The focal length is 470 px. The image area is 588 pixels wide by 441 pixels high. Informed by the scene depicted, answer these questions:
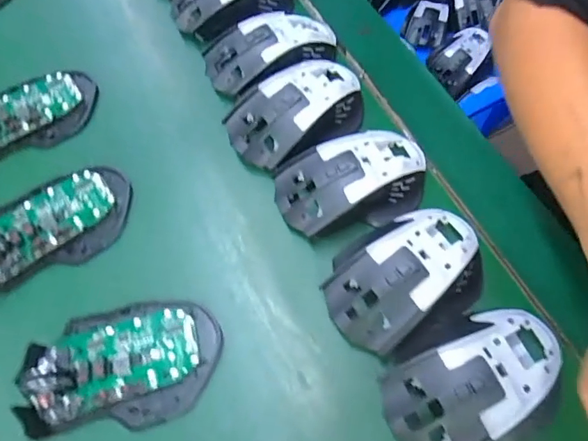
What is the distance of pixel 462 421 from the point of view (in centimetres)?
25.1

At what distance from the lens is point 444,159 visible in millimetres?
356

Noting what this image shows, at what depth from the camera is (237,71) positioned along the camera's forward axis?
1.267ft

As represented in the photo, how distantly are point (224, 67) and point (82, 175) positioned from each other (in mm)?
137

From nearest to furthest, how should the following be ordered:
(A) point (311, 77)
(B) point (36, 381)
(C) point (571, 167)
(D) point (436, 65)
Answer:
(C) point (571, 167) → (B) point (36, 381) → (A) point (311, 77) → (D) point (436, 65)

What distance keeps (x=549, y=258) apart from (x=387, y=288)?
0.13 m

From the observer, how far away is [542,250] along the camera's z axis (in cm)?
31.5

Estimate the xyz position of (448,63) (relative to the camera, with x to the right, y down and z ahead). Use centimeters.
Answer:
(22.3, -22.7, 63.6)

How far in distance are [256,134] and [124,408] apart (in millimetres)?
196

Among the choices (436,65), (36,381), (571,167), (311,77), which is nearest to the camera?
(571,167)

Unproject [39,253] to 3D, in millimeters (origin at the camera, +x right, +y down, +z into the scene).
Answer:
(-171, 21, 346)

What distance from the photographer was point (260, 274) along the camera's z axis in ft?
1.12

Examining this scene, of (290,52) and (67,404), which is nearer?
(67,404)

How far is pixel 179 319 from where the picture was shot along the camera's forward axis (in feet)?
1.04

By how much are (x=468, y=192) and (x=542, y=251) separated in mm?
67

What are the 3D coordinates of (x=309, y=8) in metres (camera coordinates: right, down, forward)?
(0.016, -0.208, 0.446)

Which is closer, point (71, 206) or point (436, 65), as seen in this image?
point (71, 206)

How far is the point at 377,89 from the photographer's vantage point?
388 mm

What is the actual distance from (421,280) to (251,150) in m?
0.16

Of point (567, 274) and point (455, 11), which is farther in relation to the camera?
point (455, 11)

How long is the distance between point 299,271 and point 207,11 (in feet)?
0.80

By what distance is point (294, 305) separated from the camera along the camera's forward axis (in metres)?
0.32

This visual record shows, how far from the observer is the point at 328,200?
31.9 cm
